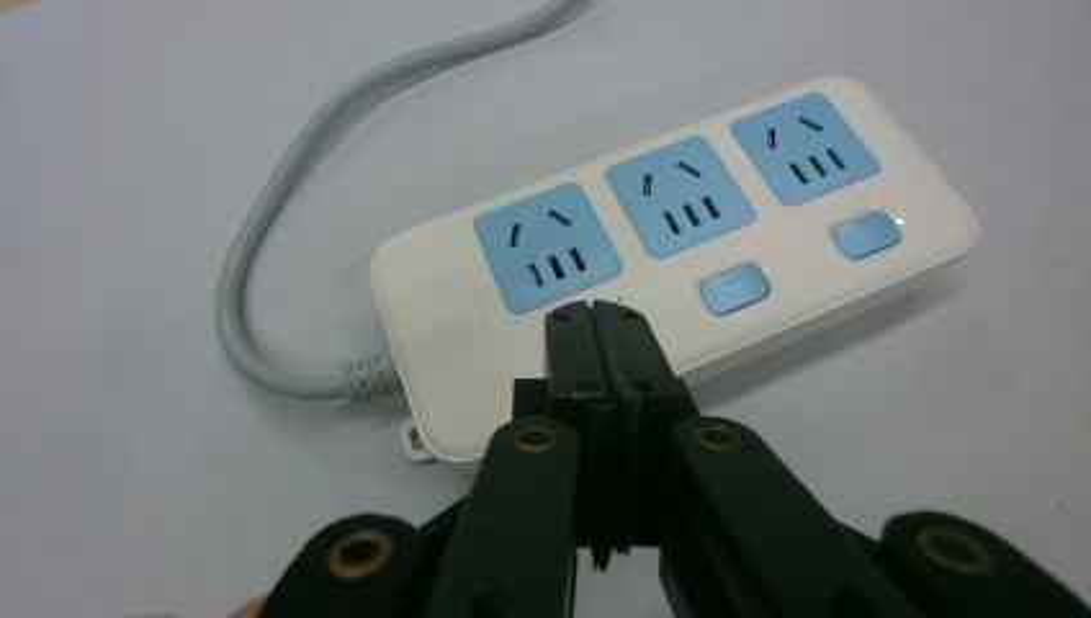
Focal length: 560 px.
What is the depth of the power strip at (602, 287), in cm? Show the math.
Actual size ≈ 16.4 cm
Edges: (397, 365), (929, 165)
Size in the image = √((929 - 397)² + (365 - 165)²) = 568 px
Distance = focal length × actual size / size in the image = 560 × 16.4 / 568 = 16.2 cm
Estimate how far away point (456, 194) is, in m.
0.204
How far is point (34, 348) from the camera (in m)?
0.188
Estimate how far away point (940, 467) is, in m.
0.159
